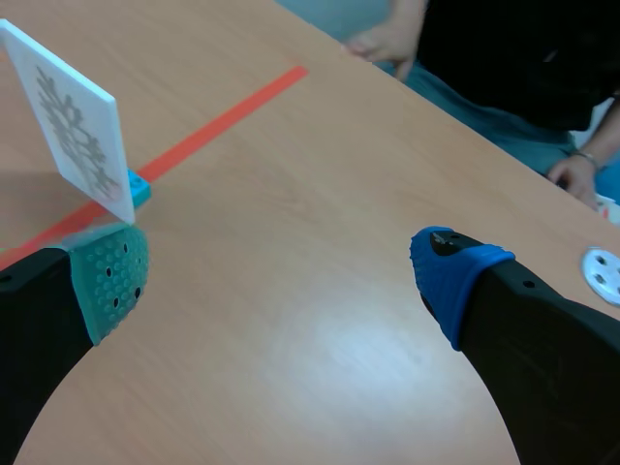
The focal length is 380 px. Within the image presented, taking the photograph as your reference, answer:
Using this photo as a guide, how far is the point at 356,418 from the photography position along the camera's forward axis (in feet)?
0.995

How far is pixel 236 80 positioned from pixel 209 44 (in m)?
0.076

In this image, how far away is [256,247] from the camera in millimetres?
360

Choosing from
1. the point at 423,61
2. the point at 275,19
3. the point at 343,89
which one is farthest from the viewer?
the point at 423,61

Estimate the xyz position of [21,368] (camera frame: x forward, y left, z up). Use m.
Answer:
(0.076, 0.060, -0.028)

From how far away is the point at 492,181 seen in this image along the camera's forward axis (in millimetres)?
482

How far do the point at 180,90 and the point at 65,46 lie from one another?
14.3 centimetres

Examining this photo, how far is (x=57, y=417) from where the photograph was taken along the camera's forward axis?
26.1cm

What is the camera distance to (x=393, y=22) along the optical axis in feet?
2.092

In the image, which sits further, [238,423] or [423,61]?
[423,61]

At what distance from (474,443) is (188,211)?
1.065 ft

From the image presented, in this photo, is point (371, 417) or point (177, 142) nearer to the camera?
point (371, 417)

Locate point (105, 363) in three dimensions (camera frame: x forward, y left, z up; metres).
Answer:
(0.283, 0.159, -0.101)

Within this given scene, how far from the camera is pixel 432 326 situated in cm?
35.9

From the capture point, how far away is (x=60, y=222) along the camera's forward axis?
328 mm

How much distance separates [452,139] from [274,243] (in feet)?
0.976

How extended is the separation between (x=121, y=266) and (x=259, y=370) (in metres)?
0.223

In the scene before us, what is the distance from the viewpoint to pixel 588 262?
0.443m

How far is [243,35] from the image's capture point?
518 millimetres

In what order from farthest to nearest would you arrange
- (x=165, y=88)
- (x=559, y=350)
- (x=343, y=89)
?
1. (x=343, y=89)
2. (x=165, y=88)
3. (x=559, y=350)

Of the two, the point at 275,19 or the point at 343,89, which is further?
the point at 275,19

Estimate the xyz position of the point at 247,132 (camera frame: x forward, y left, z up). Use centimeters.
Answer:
(43.0, 7.7, 11.1)

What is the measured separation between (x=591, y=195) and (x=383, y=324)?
0.603m
